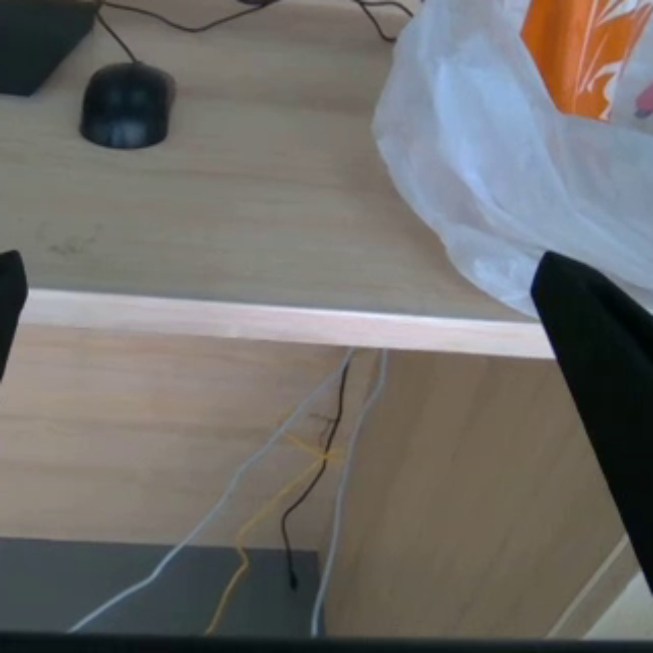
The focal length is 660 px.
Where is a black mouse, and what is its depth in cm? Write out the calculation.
Location: (129, 104)
Opposite edges: (82, 105), (171, 105)
Size in the image = 171 - 82 = 89 px
Physical size ≈ 5.0 cm
Depth = focal length * physical size / size in the image = 660 * 5.0 / 89 = 37.1 cm
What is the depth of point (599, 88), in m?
0.351
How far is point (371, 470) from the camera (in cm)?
85.8
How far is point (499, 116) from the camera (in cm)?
27.6
